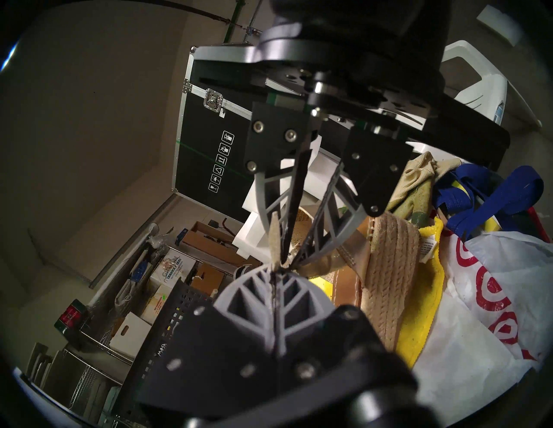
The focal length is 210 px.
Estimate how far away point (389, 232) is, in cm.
18.1
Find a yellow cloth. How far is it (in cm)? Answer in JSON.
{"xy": [425, 299], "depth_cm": 17.9}
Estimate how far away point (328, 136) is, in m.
1.112
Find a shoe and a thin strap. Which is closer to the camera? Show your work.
Shoe: pixel (388, 269), depth ≈ 17.7 cm
Thin strap: pixel (274, 235), depth ≈ 11.5 cm
Comparison: 11.5 < 17.7
Answer: thin strap
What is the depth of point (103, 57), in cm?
165.8
